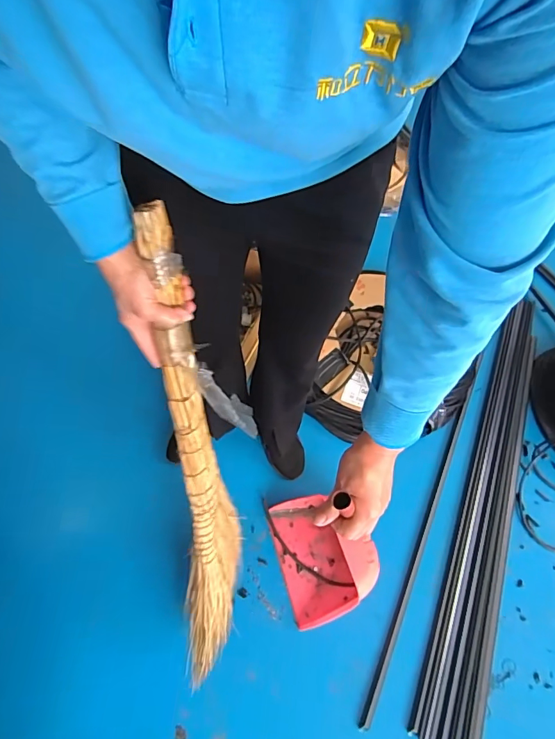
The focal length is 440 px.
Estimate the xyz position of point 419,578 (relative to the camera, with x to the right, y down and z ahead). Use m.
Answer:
(0.329, 0.485, 1.010)

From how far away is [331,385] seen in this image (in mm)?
1180

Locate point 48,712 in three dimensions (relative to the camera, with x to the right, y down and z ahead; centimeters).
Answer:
(-49.8, 74.5, 94.6)

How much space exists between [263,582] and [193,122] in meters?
0.97

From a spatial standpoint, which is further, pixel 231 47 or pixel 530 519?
pixel 530 519

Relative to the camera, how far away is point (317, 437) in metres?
1.17

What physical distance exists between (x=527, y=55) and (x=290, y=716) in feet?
3.53

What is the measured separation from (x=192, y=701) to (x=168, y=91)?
1.09 m

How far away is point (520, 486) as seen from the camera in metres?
1.11

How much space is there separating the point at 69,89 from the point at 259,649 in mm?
1029

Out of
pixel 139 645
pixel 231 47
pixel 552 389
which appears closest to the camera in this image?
pixel 231 47

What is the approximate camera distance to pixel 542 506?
43.27 inches

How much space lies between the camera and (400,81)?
23.1 centimetres

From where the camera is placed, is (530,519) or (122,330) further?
(122,330)

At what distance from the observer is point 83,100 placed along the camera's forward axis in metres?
0.29

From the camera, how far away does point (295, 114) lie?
0.847ft

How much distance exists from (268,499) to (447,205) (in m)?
0.93

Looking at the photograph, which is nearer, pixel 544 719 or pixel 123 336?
pixel 544 719

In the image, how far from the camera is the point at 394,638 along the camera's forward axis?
95.1 cm

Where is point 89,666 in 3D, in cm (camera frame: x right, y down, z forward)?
(-44.5, 70.2, 103.1)

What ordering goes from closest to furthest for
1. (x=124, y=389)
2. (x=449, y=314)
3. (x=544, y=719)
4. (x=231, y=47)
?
(x=231, y=47), (x=449, y=314), (x=544, y=719), (x=124, y=389)

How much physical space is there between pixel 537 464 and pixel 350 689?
0.71 meters

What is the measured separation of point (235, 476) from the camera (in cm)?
110.4
